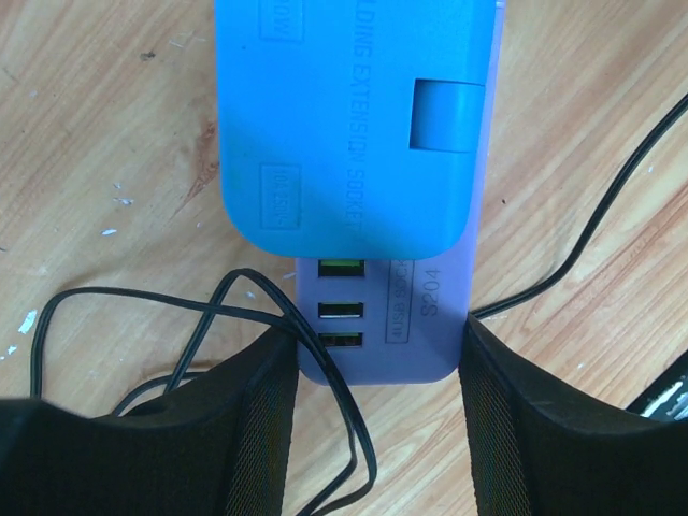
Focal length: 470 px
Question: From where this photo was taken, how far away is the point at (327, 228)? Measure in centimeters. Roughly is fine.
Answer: Maybe 10 cm.

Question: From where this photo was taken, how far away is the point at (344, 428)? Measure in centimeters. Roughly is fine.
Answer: Maybe 18 cm.

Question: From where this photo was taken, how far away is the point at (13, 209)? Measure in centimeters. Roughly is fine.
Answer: Maybe 14 cm.

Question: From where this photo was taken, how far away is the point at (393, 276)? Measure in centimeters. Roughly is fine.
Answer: Maybe 12 cm.

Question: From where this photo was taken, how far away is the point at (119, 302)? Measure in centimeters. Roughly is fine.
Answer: Maybe 15 cm.

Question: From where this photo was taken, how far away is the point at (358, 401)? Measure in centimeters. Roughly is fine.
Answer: Maybe 18 cm.

